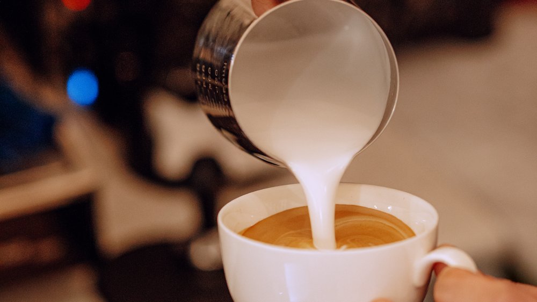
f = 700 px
> In person, which is bigger, the white ceramic cup or the coffee crema?
The white ceramic cup
> Does the cup handle or the coffee crema sit farther from the camera?
The coffee crema
> The cup rim — real length?
About 3.7 in
